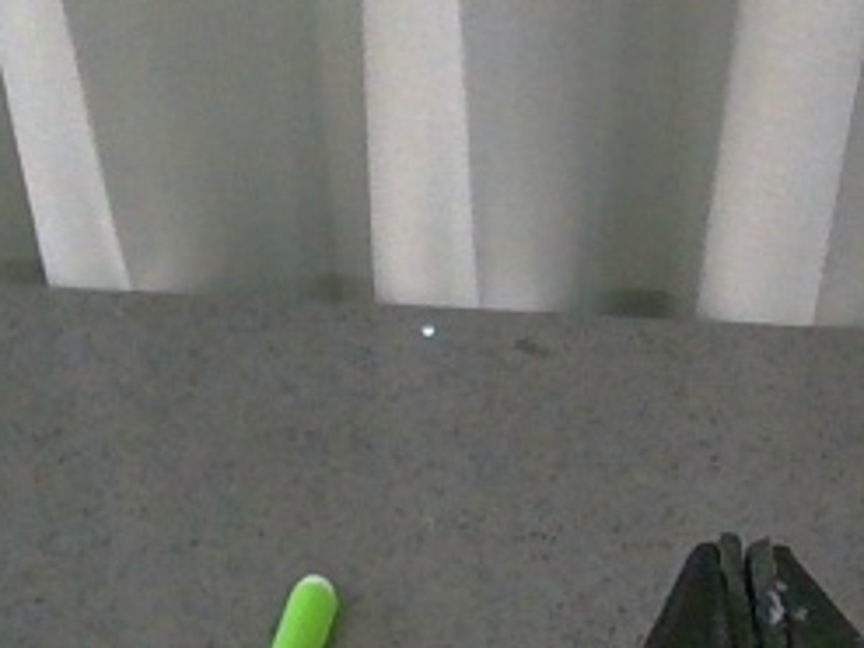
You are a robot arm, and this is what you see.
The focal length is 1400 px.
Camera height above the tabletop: 0.344 m
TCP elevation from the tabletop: 0.271 m
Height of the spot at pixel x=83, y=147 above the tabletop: 0.076 m
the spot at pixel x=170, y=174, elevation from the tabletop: 0.055 m
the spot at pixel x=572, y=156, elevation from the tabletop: 0.072 m
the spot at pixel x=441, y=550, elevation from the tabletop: 0.000 m
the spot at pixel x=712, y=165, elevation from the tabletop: 0.065 m
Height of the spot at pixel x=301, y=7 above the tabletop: 0.116 m
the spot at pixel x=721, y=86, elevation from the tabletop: 0.102 m
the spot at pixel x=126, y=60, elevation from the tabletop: 0.111 m
